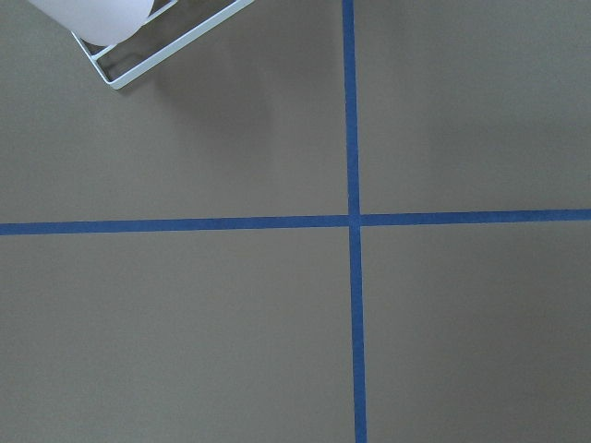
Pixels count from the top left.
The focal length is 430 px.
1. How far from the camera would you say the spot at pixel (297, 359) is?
36.5 cm
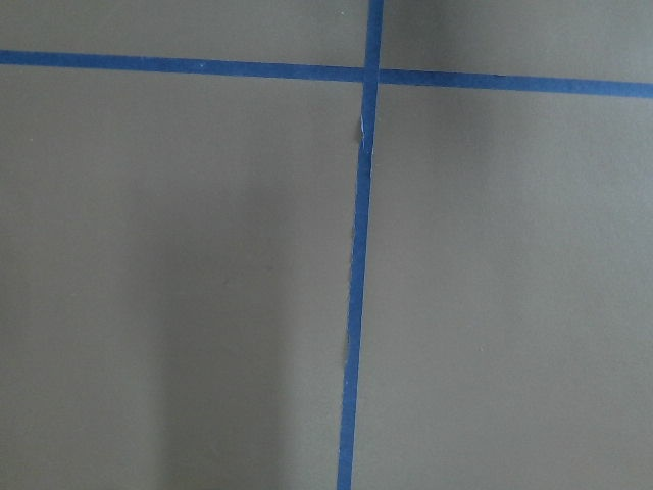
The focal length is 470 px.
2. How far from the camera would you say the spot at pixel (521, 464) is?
33.5 cm
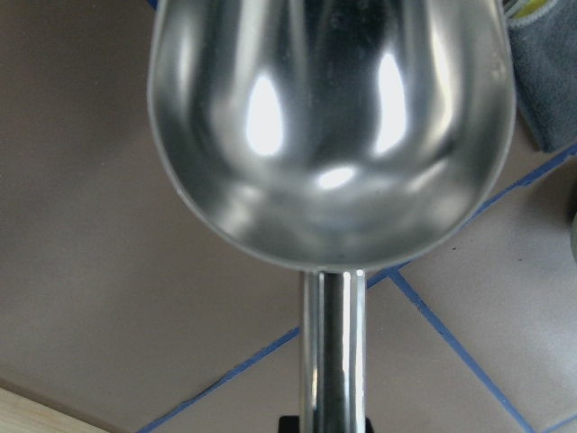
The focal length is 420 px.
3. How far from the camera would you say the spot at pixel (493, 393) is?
50.1 cm
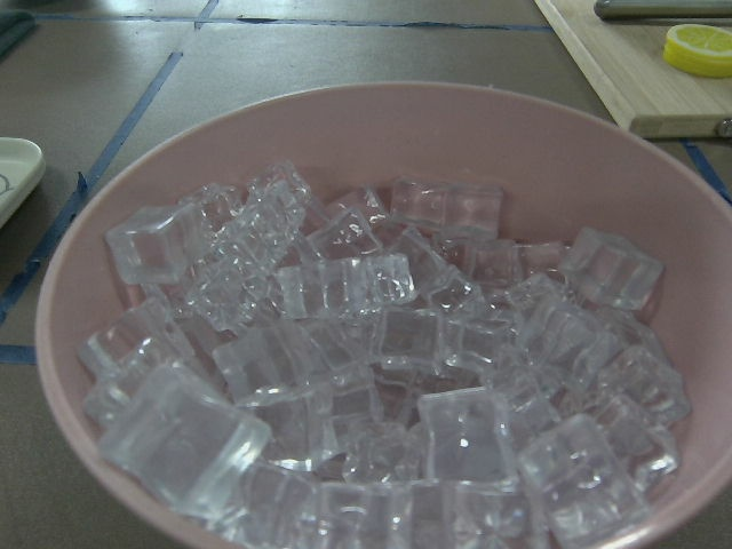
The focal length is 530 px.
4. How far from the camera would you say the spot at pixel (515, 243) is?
23.5 cm
